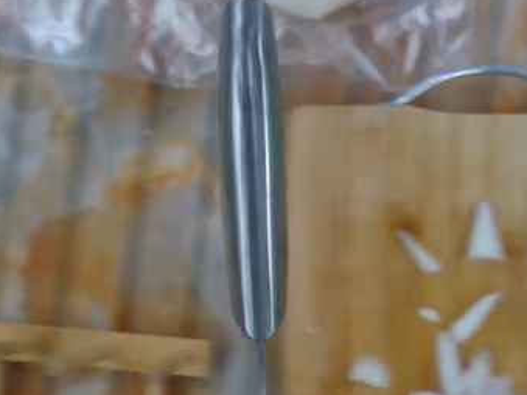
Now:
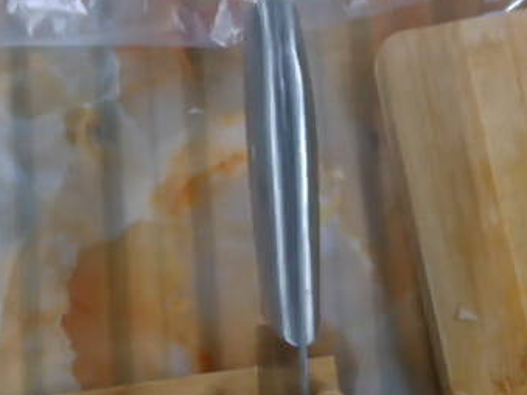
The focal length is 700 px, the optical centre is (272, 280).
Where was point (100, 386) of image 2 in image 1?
[39, 323]
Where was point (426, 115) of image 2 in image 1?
[314, 173]
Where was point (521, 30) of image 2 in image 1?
[400, 122]
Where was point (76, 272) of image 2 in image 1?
[38, 236]
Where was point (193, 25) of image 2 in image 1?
[161, 68]
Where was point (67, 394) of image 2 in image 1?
[13, 323]
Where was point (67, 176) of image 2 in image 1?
[45, 163]
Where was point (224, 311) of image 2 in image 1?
[139, 287]
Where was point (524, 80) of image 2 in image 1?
[395, 161]
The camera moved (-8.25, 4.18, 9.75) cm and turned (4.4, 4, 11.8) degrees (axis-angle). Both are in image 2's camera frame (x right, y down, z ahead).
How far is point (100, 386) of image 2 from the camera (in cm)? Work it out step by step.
Same point in image 1: (39, 323)
Lens distortion: small
Without the rotation = (39, 323) rotated by (-4.4, -4, -11.8) degrees = (1, 433)
Disparity in x = 1 - 100 = -99 px
Pixels from centre = 1 - 272 = -271 px
Depth = (focal length * move right - pixels from centre * move ahead) / disparity = (700 * (-8.25) - (-271) * 9.75) / (-99) = (-5775 - (-2642.25)) / (-99) = -3132.75 / (-99) = 31.6 cm
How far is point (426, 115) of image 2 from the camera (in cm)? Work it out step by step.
Same point in image 1: (314, 173)
Lens distortion: small
Without the rotation = (314, 173) rotated by (-4.4, -4, -11.8) degrees = (248, 226)
Disparity in x = 248 - 426 = -178 px
Pixels from centre = 248 - 272 = -24 px
Depth = (focal length * move right - pixels from centre * move ahead) / disparity = (700 * (-8.25) - (-24) * 9.75) / (-178) = (-5775 - (-234)) / (-178) = -5541 / (-178) = 31.1 cm
